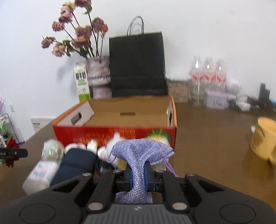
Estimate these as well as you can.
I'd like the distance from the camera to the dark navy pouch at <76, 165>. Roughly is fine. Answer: 25 cm
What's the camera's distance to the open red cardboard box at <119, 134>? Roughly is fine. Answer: 32 cm
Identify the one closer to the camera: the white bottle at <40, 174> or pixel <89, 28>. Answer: the white bottle at <40, 174>
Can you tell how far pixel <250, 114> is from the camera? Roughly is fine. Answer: 50 cm
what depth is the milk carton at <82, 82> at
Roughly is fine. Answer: 74 cm
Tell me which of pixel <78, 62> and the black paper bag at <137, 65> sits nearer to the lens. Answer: the black paper bag at <137, 65>
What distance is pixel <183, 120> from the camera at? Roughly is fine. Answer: 48 cm
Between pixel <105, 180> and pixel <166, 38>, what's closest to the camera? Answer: pixel <105, 180>
